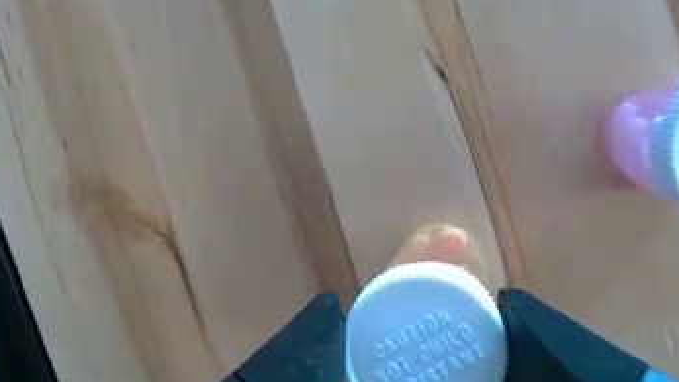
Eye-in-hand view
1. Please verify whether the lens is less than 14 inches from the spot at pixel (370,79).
Yes
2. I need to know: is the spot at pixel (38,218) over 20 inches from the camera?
No
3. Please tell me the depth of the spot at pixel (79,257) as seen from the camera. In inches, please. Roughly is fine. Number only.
7
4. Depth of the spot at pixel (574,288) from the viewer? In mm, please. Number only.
154
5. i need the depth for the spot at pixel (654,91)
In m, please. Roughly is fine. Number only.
0.14
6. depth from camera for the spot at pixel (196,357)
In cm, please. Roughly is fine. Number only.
18
